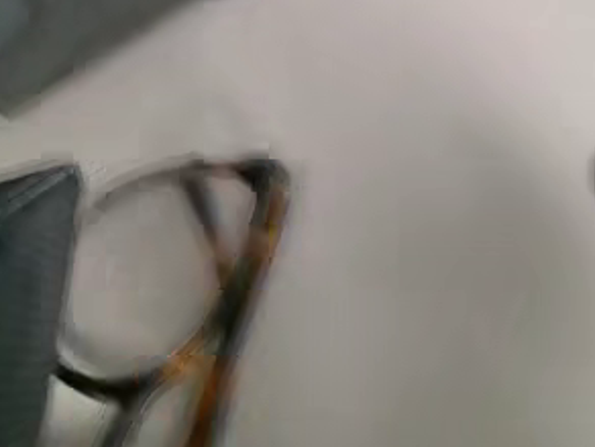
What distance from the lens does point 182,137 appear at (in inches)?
7.30

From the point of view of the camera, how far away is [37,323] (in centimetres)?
8.4

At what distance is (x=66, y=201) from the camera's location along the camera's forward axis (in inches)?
3.74

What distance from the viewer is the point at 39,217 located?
86 mm

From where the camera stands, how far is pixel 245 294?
0.17 meters

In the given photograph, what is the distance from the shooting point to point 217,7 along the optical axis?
0.20 metres

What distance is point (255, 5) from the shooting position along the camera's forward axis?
0.667 ft

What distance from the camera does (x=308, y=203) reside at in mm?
182

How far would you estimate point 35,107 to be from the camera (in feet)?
0.60
